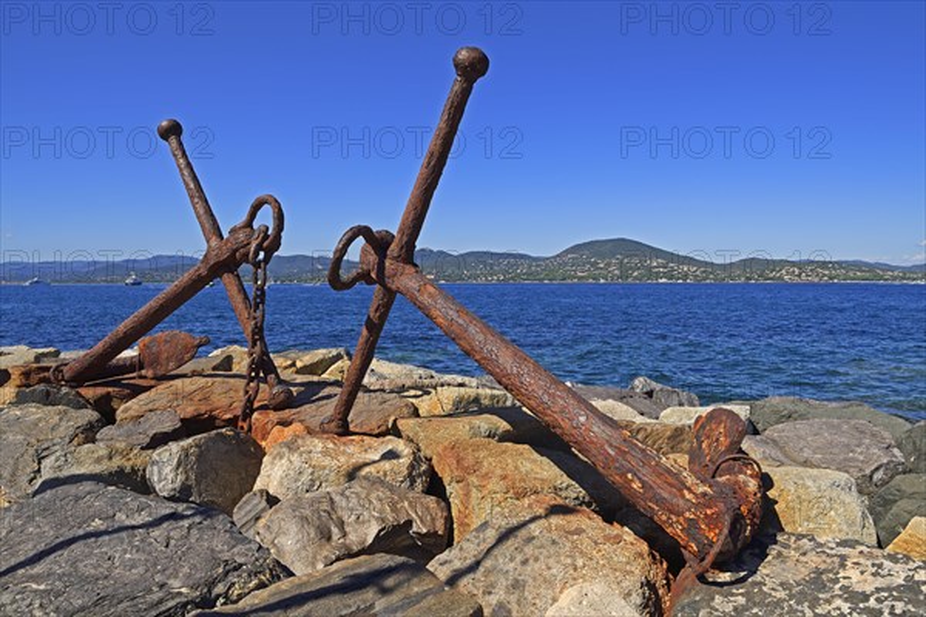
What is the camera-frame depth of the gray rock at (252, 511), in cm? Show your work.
Edge pixels: (266, 489), (240, 531)
Physical span across the line of sight ≈ 24.0 cm
Span in pixels = √((266 - 240)² + (531 - 489)²) = 49 px
Focal length ≈ 720 px
Depth = focal length · physical span / span in pixels = 720 · 24.0 / 49 = 352.7 cm
